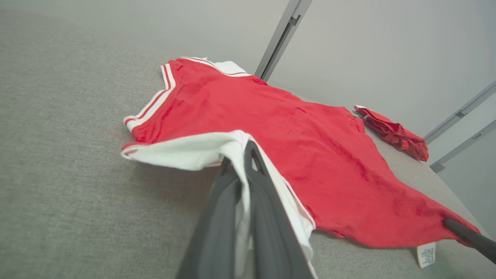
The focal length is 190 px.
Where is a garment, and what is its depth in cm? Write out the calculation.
Location: (407, 142)
Edges: (385, 141), (396, 123)
Size in the image = √((396 − 385)² + (141 − 123)²) = 21 px
True size ≈ 5.0 cm
Distance = focal length × true size ÷ size in the image = 190 × 5.0 ÷ 21 = 45.2 cm
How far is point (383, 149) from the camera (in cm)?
42.5
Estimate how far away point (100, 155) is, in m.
0.168
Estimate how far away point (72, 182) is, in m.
0.145
